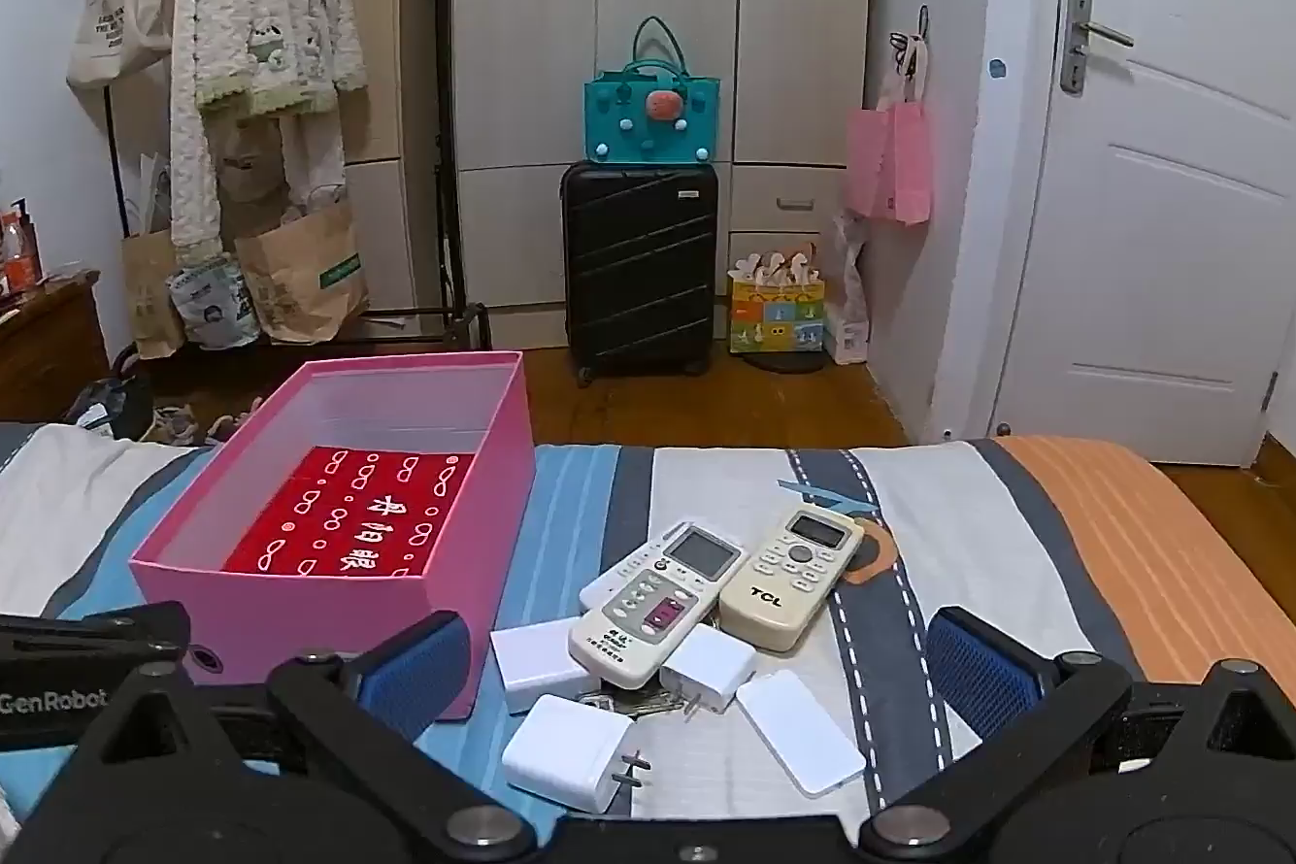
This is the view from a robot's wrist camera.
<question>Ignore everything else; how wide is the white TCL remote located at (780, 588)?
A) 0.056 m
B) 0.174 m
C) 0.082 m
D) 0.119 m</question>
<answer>A)</answer>
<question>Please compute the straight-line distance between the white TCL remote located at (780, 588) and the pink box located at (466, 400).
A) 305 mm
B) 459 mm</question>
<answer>A)</answer>
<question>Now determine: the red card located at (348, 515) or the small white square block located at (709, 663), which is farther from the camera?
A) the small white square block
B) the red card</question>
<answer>B)</answer>
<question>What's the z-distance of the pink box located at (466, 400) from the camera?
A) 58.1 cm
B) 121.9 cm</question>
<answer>A)</answer>
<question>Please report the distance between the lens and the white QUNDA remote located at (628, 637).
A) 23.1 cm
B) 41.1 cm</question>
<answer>B)</answer>
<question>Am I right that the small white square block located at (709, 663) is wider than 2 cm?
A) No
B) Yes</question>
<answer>B)</answer>
